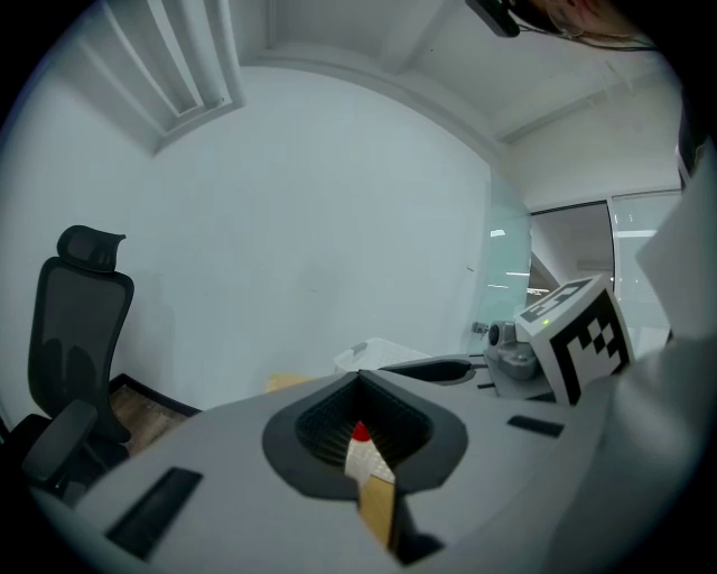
**Between the point at (484, 295) and the point at (461, 274), how far is it, in centimetres? Return JSON.**
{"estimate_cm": 26.3}

**Quick one: depth of the point at (484, 295), in centimetres? Return JSON.**
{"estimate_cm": 110.0}

**The point at (361, 168) is how far from the camera, in centimetres? Return JSON.**
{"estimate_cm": 84.7}

**Estimate how far from the lens the point at (391, 281) is. Measure in centimetres. Return JSON.**
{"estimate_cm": 95.5}

**Looking at this photo, what's the depth of the point at (480, 176), in centimetres? Return JSON.**
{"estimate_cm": 111.1}

